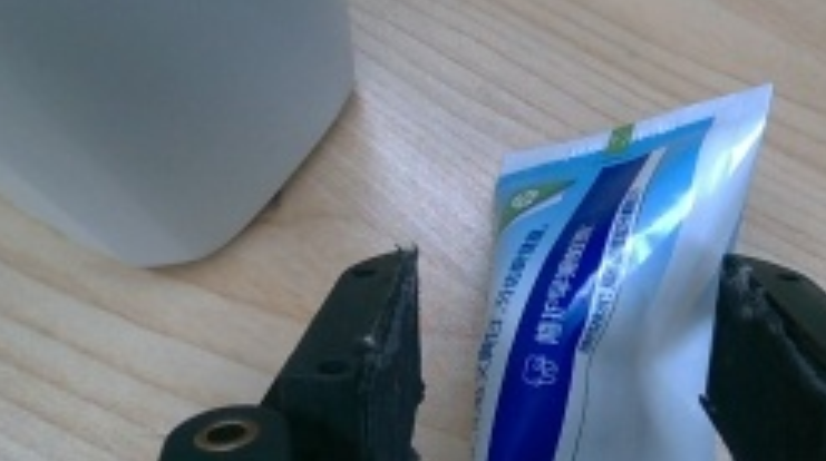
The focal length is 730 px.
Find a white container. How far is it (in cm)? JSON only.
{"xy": [91, 35], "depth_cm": 8.5}
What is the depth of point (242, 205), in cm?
13.8
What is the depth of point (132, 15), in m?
0.087
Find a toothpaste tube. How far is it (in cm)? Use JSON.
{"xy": [620, 205], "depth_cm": 11.9}
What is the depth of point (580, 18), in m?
0.175
